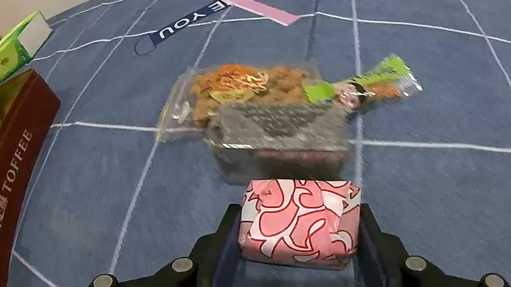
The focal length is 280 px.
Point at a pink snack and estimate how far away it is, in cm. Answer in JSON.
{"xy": [293, 221], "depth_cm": 10.4}
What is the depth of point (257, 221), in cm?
10.5
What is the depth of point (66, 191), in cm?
14.7
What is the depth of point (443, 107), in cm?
16.0
